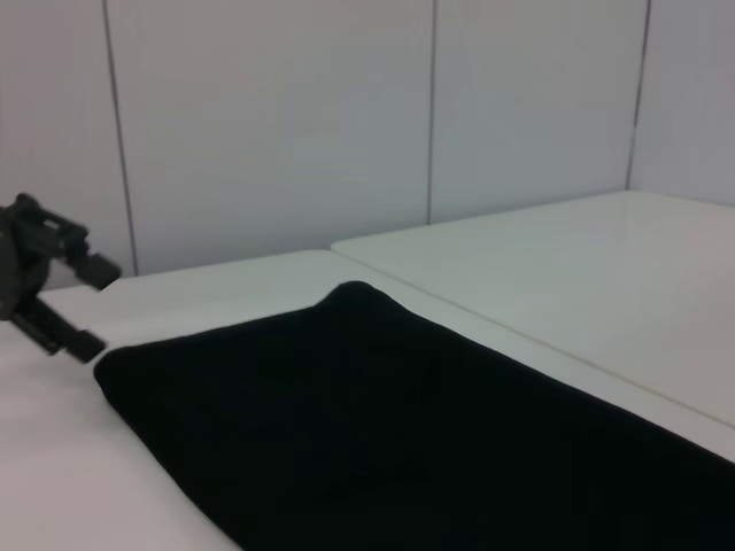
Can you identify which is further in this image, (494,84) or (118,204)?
(494,84)

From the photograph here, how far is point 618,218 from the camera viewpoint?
996mm

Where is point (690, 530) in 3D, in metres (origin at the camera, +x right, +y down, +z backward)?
(0.156, 0.125, -0.346)

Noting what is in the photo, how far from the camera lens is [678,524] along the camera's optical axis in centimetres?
35.2

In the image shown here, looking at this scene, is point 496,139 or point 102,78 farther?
point 496,139

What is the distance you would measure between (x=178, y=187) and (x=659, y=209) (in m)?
0.690

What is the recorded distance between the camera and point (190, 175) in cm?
82.0

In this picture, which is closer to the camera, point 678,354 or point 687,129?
point 678,354

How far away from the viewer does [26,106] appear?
2.373 feet

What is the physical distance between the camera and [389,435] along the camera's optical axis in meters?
0.436

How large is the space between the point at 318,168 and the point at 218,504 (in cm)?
58.6

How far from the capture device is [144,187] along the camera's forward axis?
2.628 ft

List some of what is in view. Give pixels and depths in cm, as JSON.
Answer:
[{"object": "shirt", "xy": [402, 436], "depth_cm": 43.4}]

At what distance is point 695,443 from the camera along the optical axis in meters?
0.425

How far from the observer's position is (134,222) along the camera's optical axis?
0.808 meters

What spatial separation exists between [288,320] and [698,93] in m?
0.765

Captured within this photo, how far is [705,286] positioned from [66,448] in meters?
0.597

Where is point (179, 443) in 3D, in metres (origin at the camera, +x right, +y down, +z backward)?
(-0.117, 0.101, -0.423)
